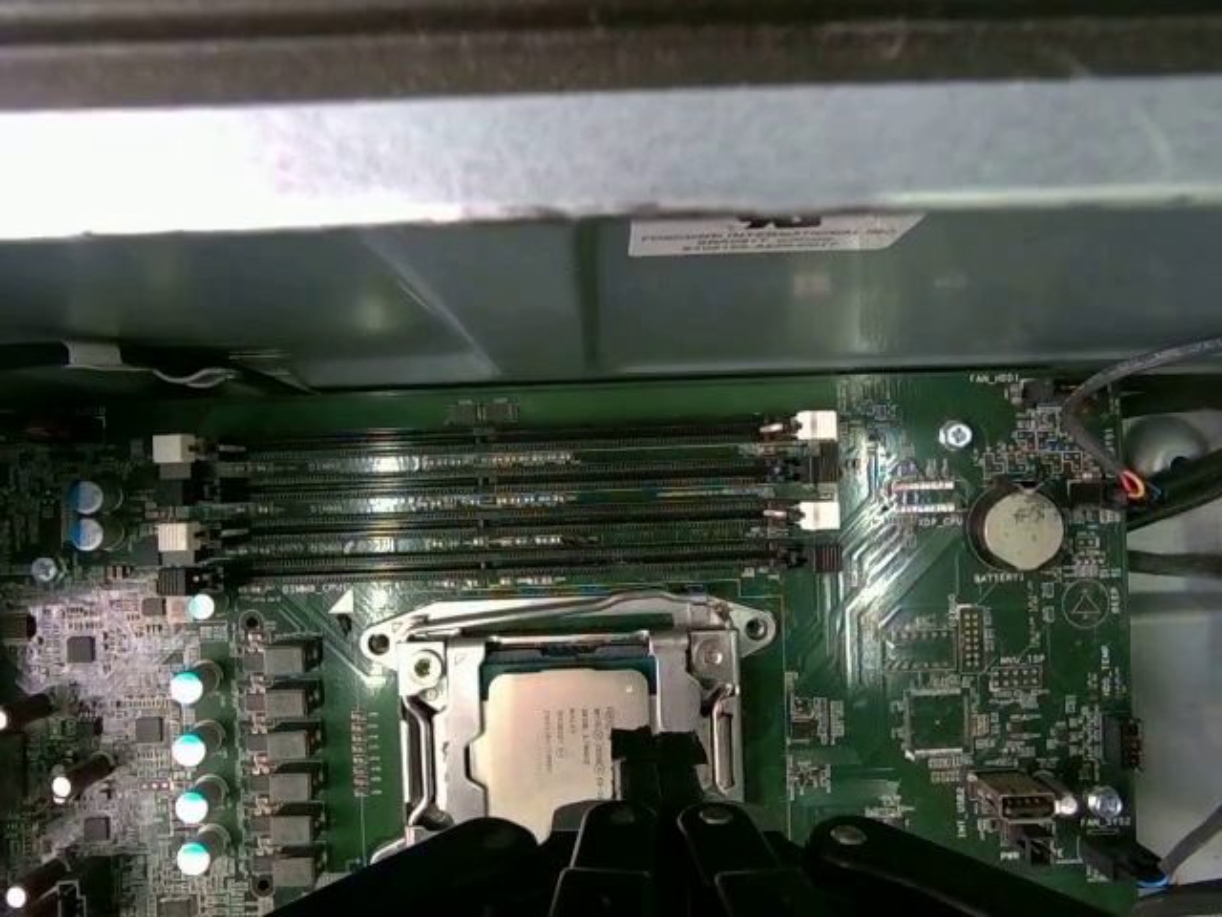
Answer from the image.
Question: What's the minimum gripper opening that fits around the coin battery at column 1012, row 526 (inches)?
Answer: 0.9 inches.

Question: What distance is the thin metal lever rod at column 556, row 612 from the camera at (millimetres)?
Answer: 185 millimetres.

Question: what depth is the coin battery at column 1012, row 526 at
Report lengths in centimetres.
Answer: 18.4 centimetres.

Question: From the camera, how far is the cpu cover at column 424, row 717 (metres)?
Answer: 0.183 metres.

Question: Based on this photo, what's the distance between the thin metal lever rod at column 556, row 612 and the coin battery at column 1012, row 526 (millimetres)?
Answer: 114 millimetres.

